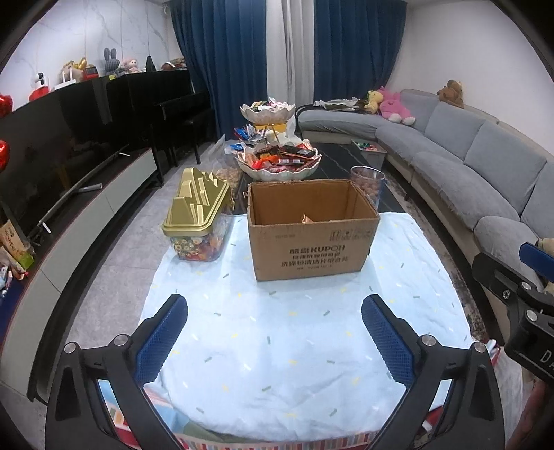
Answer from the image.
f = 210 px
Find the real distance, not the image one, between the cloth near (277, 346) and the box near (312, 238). 7.7 inches
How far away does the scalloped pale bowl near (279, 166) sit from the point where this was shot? 24.7 inches
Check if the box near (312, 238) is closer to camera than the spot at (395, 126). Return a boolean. true
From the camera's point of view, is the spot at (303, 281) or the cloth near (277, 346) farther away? the spot at (303, 281)
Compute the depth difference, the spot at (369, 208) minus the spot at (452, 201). -16.5 inches
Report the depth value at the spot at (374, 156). 64.1 inches
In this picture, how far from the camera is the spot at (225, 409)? 9.6 inches
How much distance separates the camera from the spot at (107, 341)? 26.2 inches
